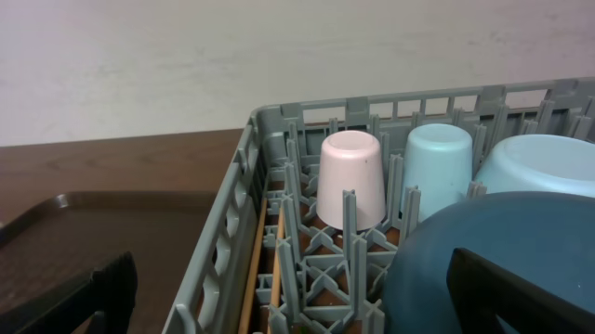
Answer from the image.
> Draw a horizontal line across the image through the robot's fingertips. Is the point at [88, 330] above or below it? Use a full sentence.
In the image, the point at [88, 330] is below the robot's fingertips.
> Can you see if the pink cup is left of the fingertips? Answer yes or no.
no
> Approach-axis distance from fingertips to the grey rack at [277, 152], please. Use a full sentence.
Along the tool axis, the grey rack sits beyond the tool tip by 13.9 inches.
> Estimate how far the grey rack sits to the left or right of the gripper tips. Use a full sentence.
The sideways correction needed to align the end effector with the grey rack is 1.1 inches left.
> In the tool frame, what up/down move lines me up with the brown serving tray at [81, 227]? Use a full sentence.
The up/down move of the end effector in its own frame that lines it up with the brown serving tray at [81, 227] is 6.7 inches down.
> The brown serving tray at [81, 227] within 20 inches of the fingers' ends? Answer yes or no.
yes
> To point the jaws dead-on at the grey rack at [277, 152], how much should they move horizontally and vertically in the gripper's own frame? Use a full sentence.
The in-plane displacement from the gripper axis to the grey rack at [277, 152] amounts to 1.1 inches left and 4.0 inches down.
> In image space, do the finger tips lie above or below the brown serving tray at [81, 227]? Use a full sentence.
The finger tips appear below the brown serving tray at [81, 227] in the picture.
